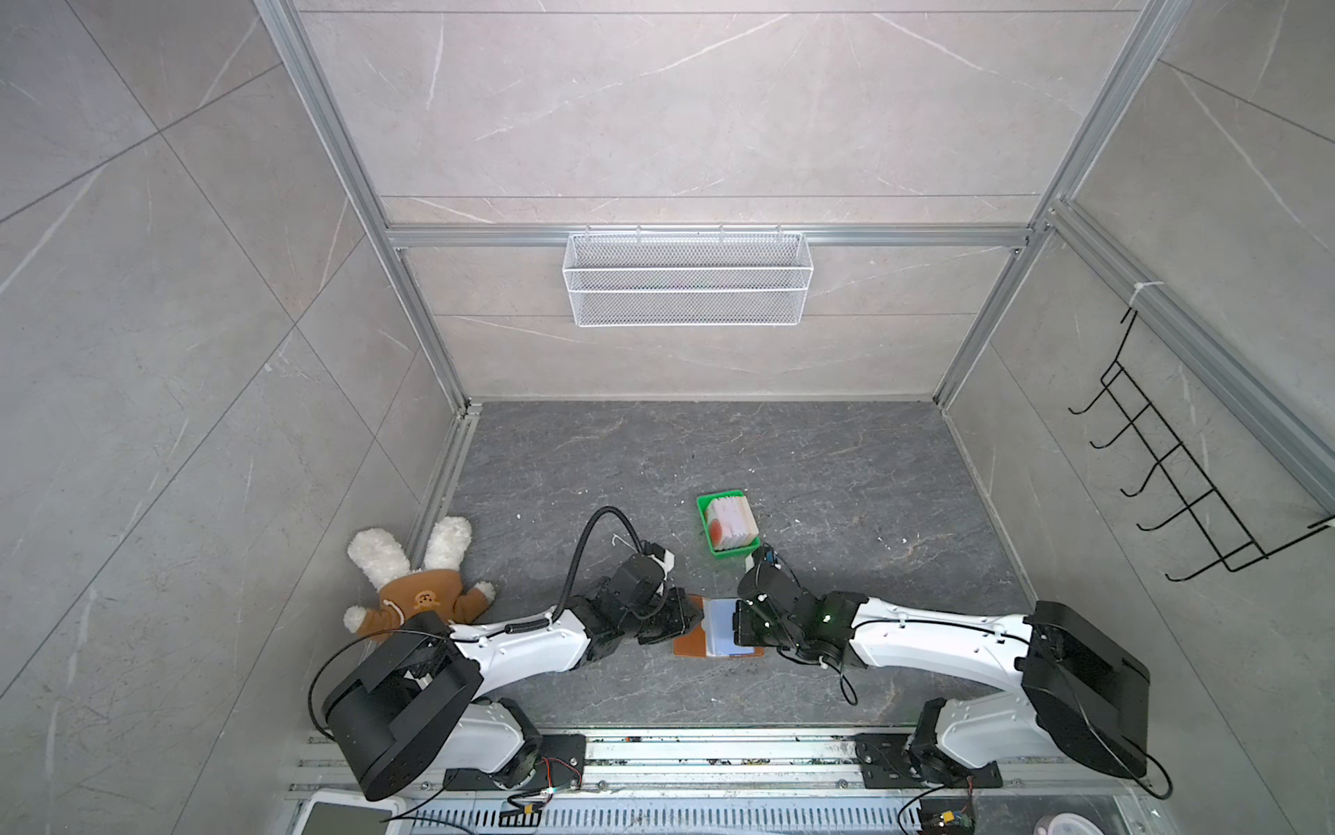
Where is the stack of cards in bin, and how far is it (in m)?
(731, 522), 0.962 m
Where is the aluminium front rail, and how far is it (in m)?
(663, 763), 0.761 m
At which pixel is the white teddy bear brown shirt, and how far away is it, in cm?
(402, 590), 84.7 cm
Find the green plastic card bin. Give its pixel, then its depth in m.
(704, 501), 1.001 m
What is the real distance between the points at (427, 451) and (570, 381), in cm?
36.2
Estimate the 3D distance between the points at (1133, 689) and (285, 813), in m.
1.042
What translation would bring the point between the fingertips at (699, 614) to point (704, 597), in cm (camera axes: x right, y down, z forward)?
1.1, -1.2, 5.7
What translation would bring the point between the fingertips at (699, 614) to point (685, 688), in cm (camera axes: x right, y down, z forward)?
-2.4, 10.9, -3.0
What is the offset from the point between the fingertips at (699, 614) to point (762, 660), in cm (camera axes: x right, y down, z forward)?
10.4, 7.5, -0.5
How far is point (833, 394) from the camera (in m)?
1.269
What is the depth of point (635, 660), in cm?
84.7
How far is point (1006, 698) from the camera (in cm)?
55.7
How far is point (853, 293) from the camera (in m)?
1.049
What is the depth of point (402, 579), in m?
0.855
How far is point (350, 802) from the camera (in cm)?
67.7
